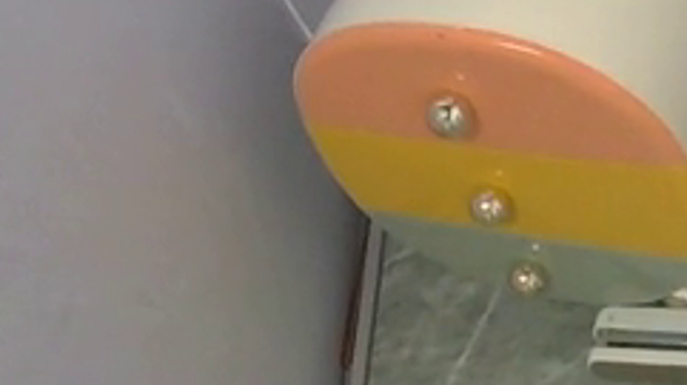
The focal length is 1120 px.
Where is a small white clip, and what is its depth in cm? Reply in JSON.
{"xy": [645, 340], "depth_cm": 65.9}
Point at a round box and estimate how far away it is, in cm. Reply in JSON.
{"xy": [531, 75], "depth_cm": 50.7}
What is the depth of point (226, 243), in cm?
65.1
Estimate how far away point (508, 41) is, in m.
0.498
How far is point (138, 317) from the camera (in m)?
0.562
